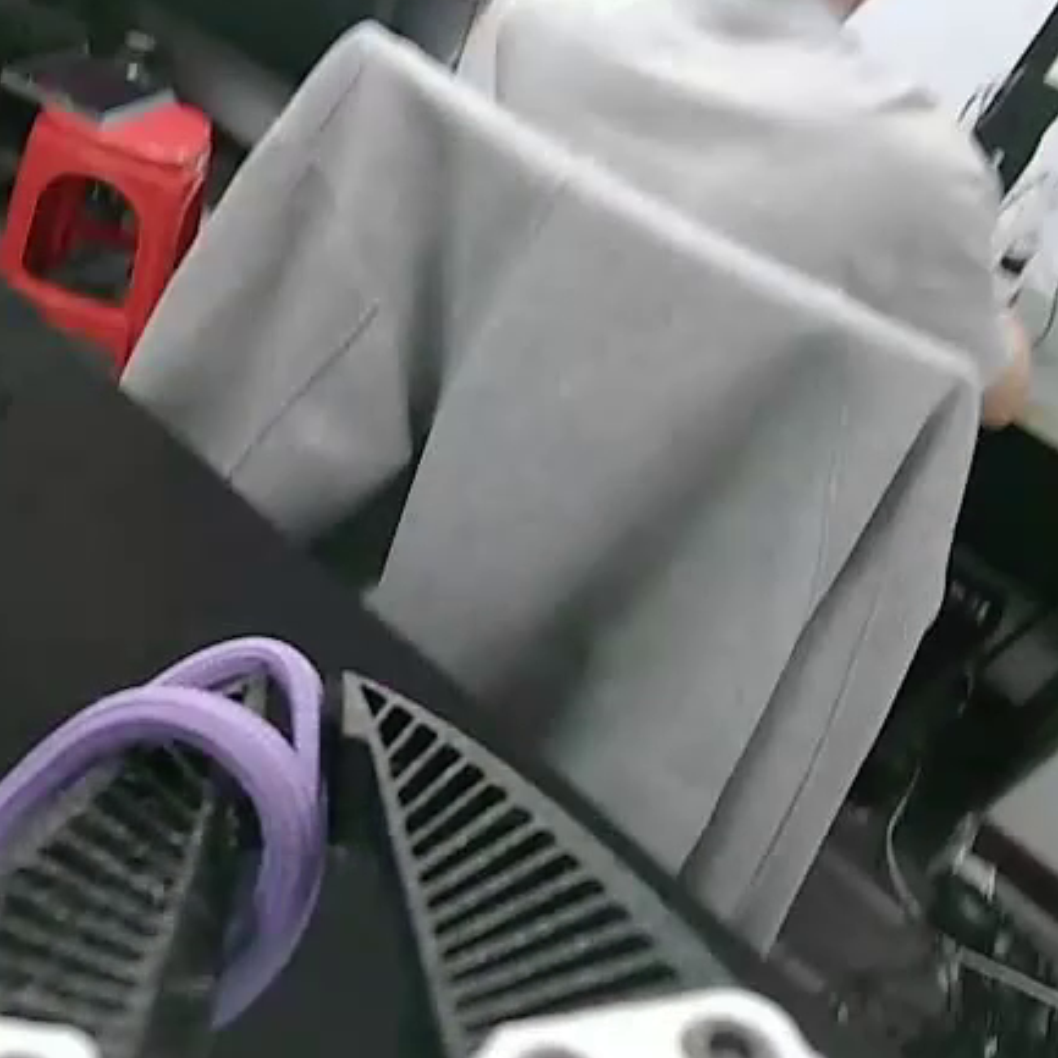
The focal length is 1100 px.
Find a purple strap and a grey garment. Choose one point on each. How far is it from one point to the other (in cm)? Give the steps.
Purple strap: pixel (179, 707), depth ≈ 11.3 cm
Grey garment: pixel (687, 467), depth ≈ 60.4 cm
Difference in the image plane ≈ 19.3 cm
Depth difference = 60.4 − 11.3 = 49.1 cm
Total distance = √(difference in the image plane² + depth difference²) = √(19.3² + 49.1²) = 52.8 cm
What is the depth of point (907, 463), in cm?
57.1
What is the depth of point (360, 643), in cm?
59.9
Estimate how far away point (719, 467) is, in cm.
60.5
